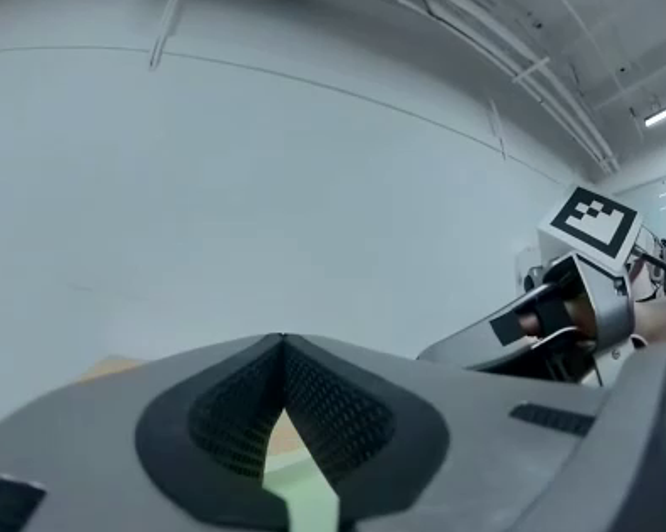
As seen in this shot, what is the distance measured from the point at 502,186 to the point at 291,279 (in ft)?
6.327

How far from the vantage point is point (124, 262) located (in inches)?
30.30

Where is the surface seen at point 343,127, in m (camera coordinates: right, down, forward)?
(0.080, -0.738, 1.249)

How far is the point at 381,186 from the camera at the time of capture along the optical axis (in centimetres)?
132.3

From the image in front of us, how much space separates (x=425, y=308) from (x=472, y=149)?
1300mm

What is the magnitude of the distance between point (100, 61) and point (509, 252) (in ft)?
9.528

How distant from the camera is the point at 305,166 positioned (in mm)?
1129

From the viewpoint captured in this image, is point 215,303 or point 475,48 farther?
point 475,48

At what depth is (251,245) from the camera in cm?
100.1

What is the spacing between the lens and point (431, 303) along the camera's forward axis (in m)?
1.430

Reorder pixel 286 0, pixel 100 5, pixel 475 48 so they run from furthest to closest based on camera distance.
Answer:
pixel 475 48
pixel 286 0
pixel 100 5

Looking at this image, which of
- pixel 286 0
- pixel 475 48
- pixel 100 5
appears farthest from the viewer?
pixel 475 48

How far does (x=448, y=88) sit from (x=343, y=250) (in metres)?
1.777

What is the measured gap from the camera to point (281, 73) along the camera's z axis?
110.1 cm

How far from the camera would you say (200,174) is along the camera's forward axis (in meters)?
0.910

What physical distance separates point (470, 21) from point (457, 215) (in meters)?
1.468

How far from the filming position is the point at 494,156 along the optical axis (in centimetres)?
193.1

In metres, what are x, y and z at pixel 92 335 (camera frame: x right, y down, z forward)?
(-0.862, 0.311, 0.705)

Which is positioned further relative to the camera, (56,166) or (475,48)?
(475,48)

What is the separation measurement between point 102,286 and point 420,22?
3.057 meters

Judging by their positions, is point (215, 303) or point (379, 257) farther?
point (379, 257)

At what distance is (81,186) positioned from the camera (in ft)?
2.226

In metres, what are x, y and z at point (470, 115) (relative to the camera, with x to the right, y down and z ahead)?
(1.234, -1.207, 1.865)
